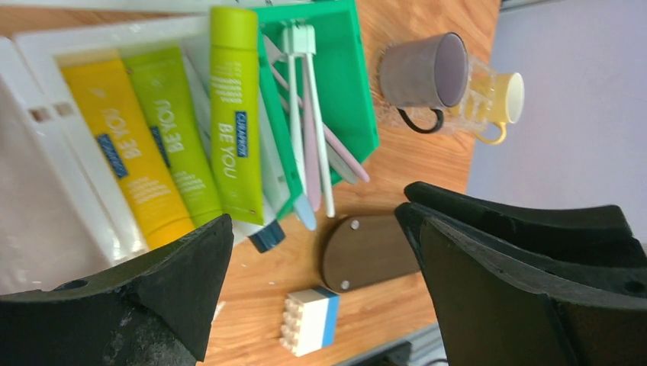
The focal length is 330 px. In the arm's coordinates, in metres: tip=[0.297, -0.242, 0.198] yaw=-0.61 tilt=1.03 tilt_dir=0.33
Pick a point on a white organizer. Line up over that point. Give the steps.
White organizer: pixel (46, 91)
Spot straight below the gripper: (211, 194)
Error right in the picture ≈ -0.085 m
Error up in the picture ≈ 0.059 m
Picture right, in the arm's axes = (cos(yaw), sin(yaw)) = (cos(-0.61), sin(-0.61)) = (0.820, -0.573)
Picture up, in the arm's axes = (-sin(yaw), cos(yaw)) = (0.573, 0.820)
Move = error right × picture right + error up × picture up = -0.085 × (0.820, -0.573) + 0.059 × (0.573, 0.820) = (-0.036, 0.097) m
New position = tip + move = (0.297, -0.242) + (-0.036, 0.097) = (0.261, -0.145) m
Length of the move = √((-0.036)² + 0.097²) = 0.103 m
Already lined up (within 0.02 m)? 0.103 ≥ 0.02, so no
